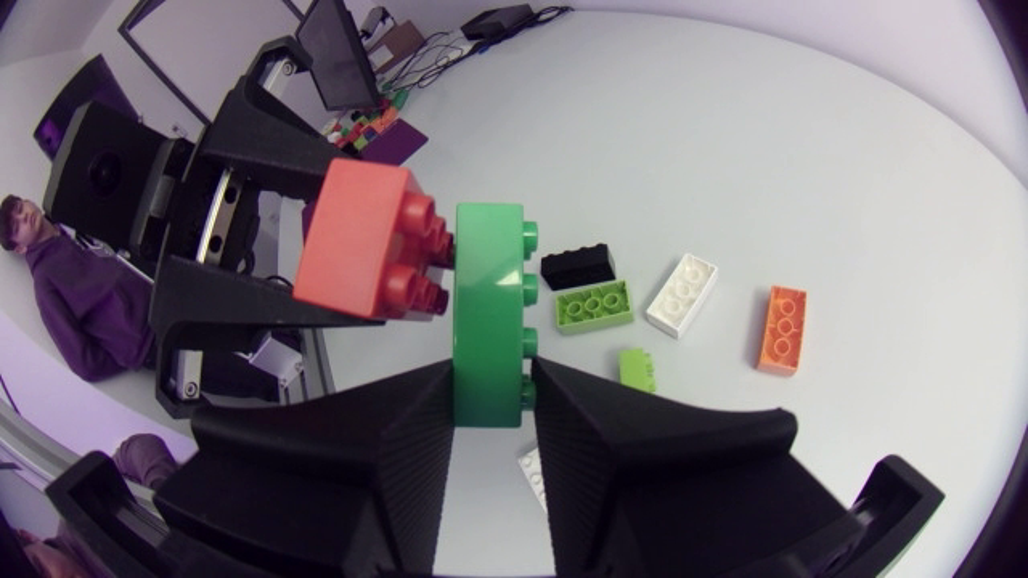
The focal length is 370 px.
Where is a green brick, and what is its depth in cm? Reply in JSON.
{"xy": [490, 313], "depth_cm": 11.8}
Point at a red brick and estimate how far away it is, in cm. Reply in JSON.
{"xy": [367, 241], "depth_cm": 6.8}
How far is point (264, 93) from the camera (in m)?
0.099
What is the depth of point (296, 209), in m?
0.906
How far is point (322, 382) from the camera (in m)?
0.410
